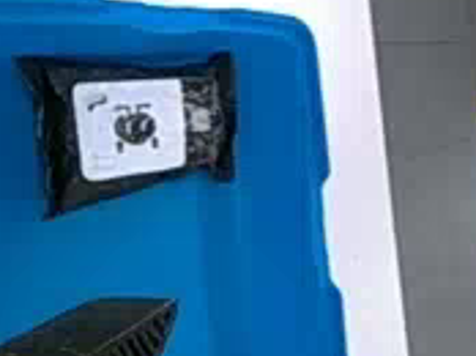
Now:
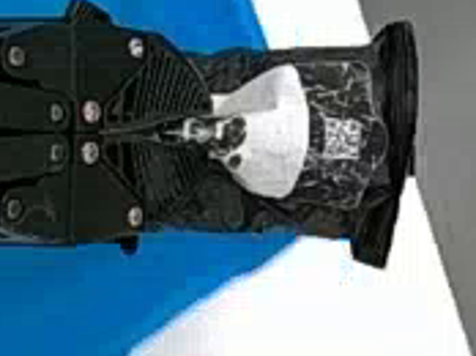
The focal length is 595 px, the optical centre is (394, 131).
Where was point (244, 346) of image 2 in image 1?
out of view
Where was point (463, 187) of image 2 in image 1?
[419, 340]
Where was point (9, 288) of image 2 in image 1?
out of view
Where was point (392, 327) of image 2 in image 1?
out of view
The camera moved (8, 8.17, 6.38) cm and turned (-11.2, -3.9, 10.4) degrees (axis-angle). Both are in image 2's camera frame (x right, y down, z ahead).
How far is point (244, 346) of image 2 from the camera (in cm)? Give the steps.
Match in image 1: out of view, so can't triangulate
Depth ~ 45.0 cm
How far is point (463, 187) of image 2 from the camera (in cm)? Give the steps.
Match in image 1: (419, 340)
Lens distortion: small
Without the rotation = (419, 340) rotated by (11.2, 3.9, -10.4) degrees = (483, 207)
Parallax in x = 483 - 463 = 20 px
Pixels from centre = 483 - 394 = 89 px
Depth = (focal length * move right - pixels from centre * move ahead) / parallax = (595 * 8 - 89 * 6.38) / 20 = (4760 - 567.82) / 20 = 4192.18 / 20 = 209.6 cm
